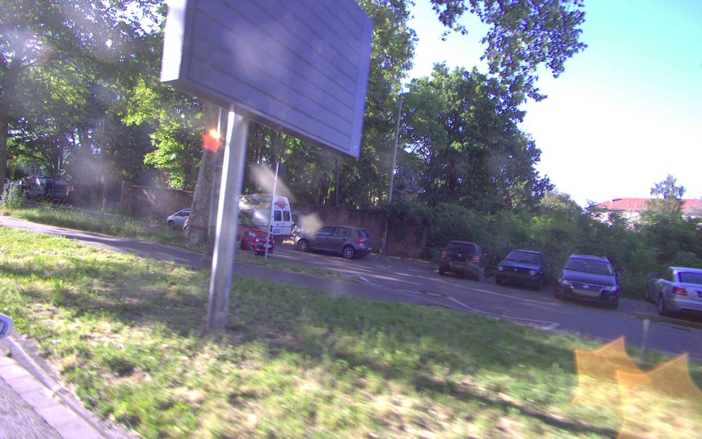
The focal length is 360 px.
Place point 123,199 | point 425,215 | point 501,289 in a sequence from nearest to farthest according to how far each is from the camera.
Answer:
point 501,289
point 425,215
point 123,199

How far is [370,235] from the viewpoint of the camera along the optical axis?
21296mm

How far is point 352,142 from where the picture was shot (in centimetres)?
558

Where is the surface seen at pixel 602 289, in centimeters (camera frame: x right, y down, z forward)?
(768, 177, 1109)

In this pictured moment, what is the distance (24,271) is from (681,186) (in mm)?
95199

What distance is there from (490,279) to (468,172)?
28001 millimetres

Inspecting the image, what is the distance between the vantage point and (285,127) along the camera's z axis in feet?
14.1

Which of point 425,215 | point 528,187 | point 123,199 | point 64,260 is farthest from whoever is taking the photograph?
point 528,187

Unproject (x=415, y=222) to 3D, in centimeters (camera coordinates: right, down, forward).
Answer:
(346, -38, 1996)

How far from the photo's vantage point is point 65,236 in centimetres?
990

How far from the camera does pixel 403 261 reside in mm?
18958

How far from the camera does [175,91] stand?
133 inches

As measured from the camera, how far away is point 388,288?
9.58m

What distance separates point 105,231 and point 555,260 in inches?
739

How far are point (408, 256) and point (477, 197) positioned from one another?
21.2m

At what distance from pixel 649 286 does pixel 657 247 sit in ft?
22.8

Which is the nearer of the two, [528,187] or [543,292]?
[543,292]

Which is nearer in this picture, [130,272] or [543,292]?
[130,272]

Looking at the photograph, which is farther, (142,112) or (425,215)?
(142,112)

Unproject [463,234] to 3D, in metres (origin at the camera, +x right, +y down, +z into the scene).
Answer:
(6.12, 0.28, 19.93)

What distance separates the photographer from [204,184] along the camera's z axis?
435 inches

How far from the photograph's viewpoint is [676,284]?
10379mm

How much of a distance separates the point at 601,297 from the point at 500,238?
36.7ft
